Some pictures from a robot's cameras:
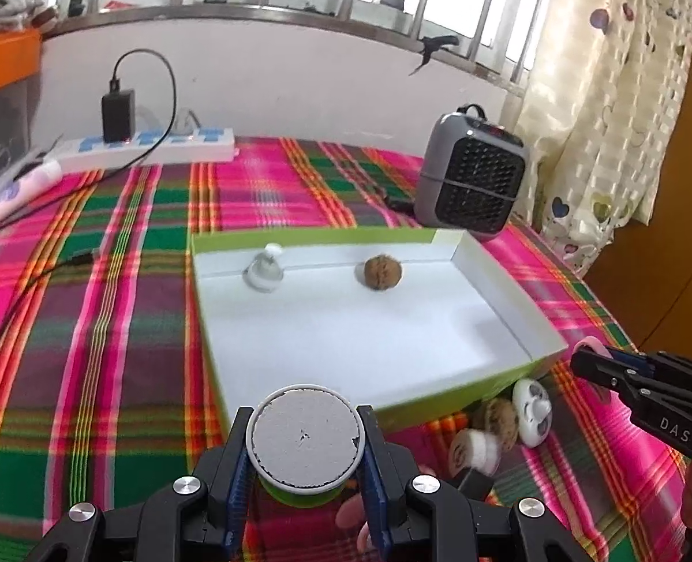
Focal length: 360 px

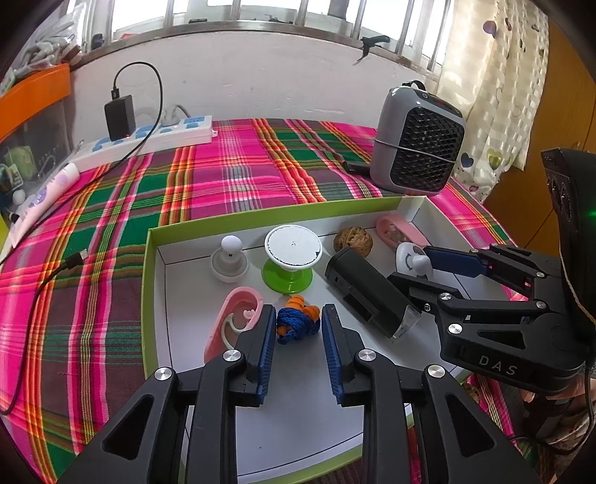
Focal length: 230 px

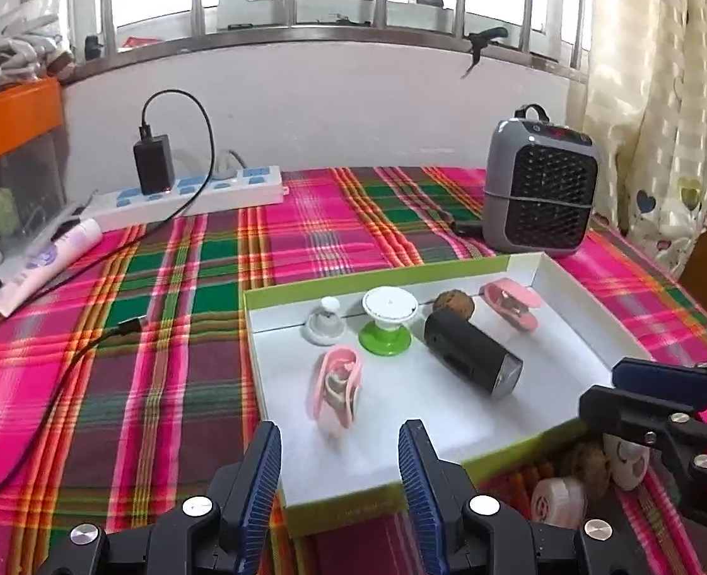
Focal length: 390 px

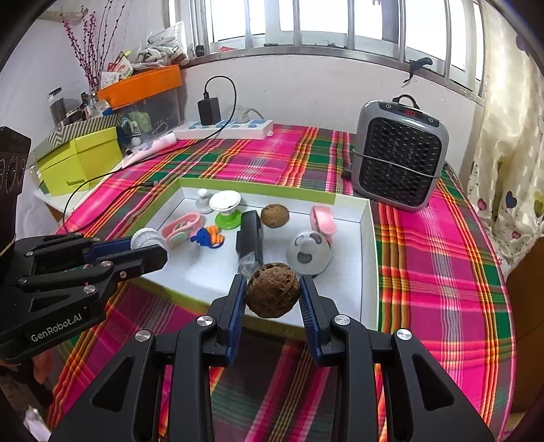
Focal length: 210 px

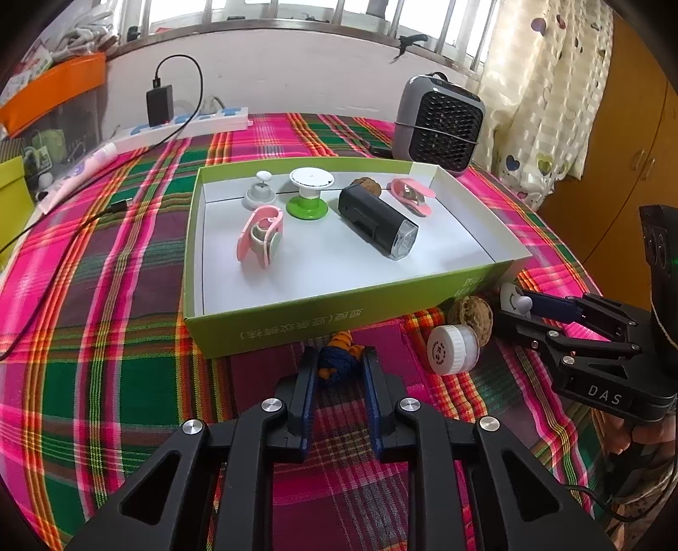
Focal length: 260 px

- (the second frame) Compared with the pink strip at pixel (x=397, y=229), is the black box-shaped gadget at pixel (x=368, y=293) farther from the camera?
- no
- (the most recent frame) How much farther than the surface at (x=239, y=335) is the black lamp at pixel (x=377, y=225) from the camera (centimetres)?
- 6.9 centimetres more distance.
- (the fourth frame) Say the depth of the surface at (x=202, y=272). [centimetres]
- I'd say 19.1 centimetres.
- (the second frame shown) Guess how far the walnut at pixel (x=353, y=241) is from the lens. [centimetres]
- I'd estimate 15.5 centimetres.
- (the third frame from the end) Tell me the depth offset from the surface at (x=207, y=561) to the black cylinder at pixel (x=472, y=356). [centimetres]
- About 15.5 centimetres further away.
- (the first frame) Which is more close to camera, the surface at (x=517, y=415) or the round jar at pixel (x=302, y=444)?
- Should be the round jar at pixel (x=302, y=444).
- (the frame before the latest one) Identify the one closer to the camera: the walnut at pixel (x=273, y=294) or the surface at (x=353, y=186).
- I'd say the walnut at pixel (x=273, y=294).
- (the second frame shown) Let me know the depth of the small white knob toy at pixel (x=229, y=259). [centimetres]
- 13.3 centimetres, roughly.
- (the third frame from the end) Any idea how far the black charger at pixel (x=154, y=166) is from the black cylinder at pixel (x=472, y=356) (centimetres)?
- The distance is about 39.4 centimetres.
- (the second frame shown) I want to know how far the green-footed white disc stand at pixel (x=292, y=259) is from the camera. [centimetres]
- 12.5 centimetres from the camera.
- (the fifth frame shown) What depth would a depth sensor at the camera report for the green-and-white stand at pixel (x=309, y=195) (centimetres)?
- I'd say 18.5 centimetres.
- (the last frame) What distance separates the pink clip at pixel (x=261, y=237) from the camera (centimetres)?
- Depth: 15.7 centimetres.
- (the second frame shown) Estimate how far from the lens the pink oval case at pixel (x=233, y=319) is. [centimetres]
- The camera is 11.4 centimetres from the pink oval case at pixel (x=233, y=319).
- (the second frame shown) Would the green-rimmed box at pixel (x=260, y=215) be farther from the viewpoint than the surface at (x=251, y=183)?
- no
